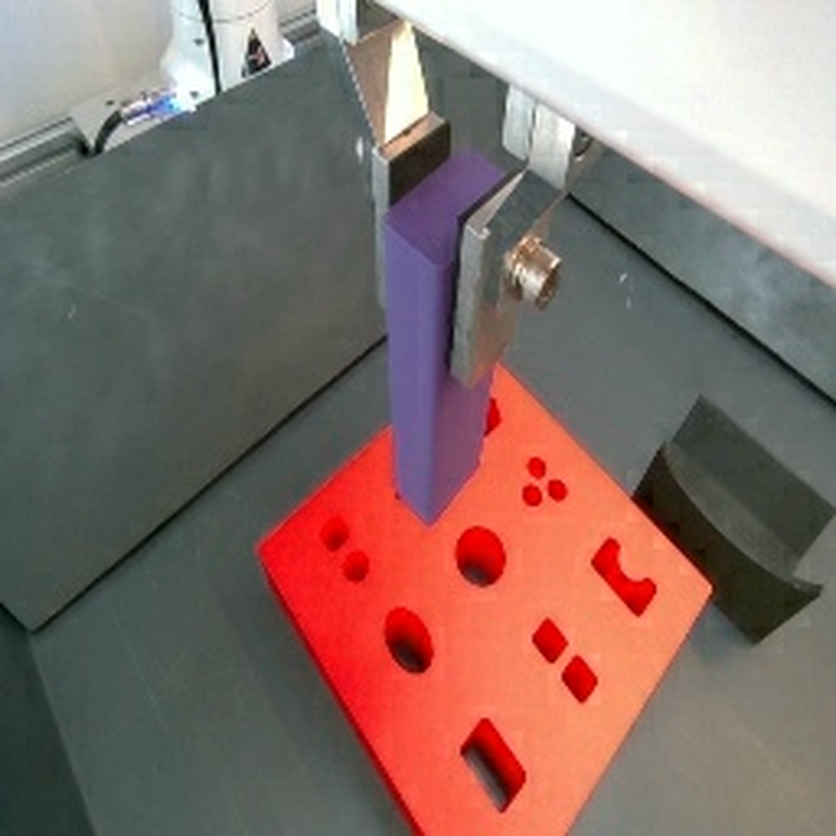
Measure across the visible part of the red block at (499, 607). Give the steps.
Physical size ≈ 23.1 cm
Edges: (359, 737), (624, 494)
Size in pixels = sqrt((624 - 359)^2 + (737 - 494)^2) = 360 px
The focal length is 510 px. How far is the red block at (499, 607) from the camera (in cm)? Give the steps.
Depth = focal length * physical size / size in pixels = 510 * 23.1 / 360 = 32.7 cm
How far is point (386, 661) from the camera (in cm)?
32.7
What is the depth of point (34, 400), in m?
0.344
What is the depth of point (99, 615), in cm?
38.6
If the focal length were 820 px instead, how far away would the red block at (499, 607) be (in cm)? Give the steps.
Depth = focal length * physical size / size in pixels = 820 * 23.1 / 360 = 52.6 cm
